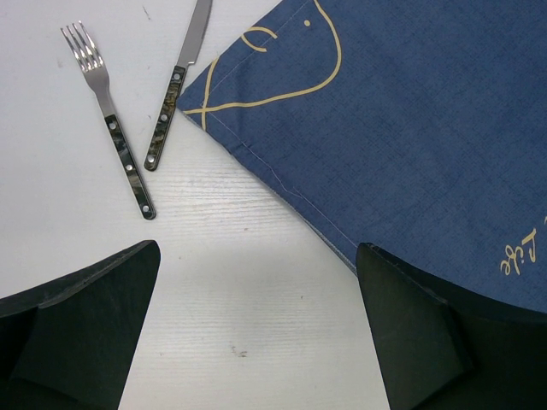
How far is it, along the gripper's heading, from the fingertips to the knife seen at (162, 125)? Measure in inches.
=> 8.2 in
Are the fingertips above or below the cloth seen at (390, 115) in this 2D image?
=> Below
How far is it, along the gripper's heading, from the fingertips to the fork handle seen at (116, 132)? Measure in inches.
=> 7.7 in
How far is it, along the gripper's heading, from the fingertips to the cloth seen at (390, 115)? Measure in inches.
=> 8.9 in
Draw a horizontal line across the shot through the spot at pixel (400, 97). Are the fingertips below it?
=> Yes
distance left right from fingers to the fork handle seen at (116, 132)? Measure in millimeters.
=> 154 mm left
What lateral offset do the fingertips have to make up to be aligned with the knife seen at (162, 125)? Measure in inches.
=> 4.3 in left
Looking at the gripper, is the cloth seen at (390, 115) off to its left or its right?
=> Right
